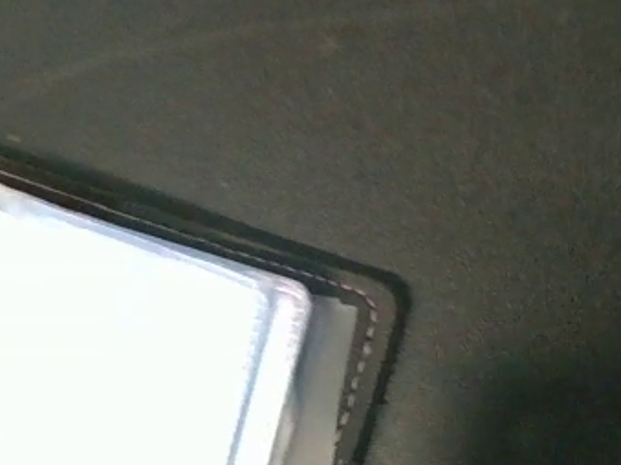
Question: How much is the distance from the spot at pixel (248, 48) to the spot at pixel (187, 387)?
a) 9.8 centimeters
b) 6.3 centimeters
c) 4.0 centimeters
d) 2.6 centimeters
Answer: b

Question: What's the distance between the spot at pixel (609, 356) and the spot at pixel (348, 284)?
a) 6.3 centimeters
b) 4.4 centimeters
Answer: b

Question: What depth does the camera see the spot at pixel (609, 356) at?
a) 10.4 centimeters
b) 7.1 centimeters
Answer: a

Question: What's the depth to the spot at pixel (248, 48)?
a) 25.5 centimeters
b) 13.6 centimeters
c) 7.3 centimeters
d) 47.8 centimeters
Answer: b

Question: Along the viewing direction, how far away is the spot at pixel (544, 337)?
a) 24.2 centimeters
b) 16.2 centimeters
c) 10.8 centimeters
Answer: c

